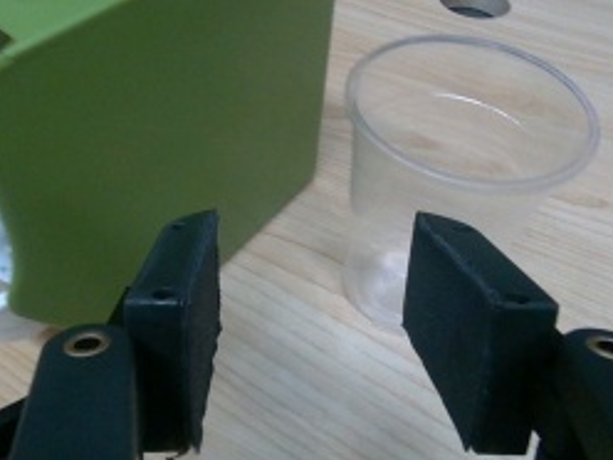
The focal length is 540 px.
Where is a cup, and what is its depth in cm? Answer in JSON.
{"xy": [475, 122], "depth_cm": 18.9}
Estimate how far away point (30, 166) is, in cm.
12.0
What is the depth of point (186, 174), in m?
0.17
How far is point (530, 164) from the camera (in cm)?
17.4
